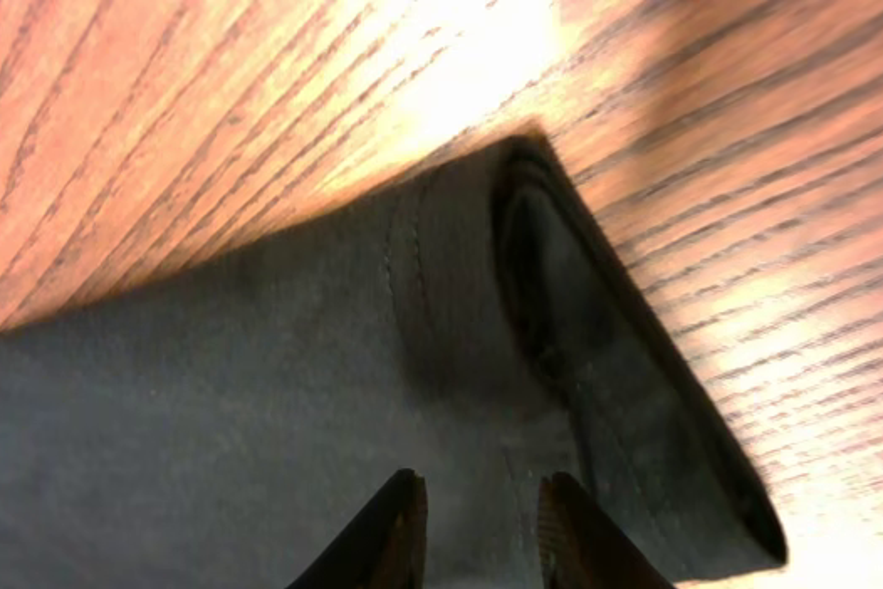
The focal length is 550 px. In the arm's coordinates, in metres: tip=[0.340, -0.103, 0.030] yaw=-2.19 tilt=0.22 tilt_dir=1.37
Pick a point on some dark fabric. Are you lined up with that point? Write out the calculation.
Dark fabric: at (423, 336)
Going straight down, the gripper lands at: (509, 383)
Gap right in the image ≈ -0.019 m
Gap up in the image ≈ 0.010 m
Image right, in the arm's axes = (cos(yaw), sin(yaw)) = (cos(-2.19), sin(-2.19)) = (-0.580, -0.814)
Image up, in the arm's axes = (-sin(yaw), cos(yaw)) = (0.814, -0.580)
Move = gap right × image right + gap up × image up = -0.019 × (-0.580, -0.814) + 0.010 × (0.814, -0.580) = (0.019, 0.010) m
Goal = tip + move = (0.340, -0.103) + (0.019, 0.010) = (0.359, -0.093) m
Distance to move = √(0.019² + 0.010²) = 0.021 m
Lined up (within 0.02 m)? 0.021 ≥ 0.02, so no
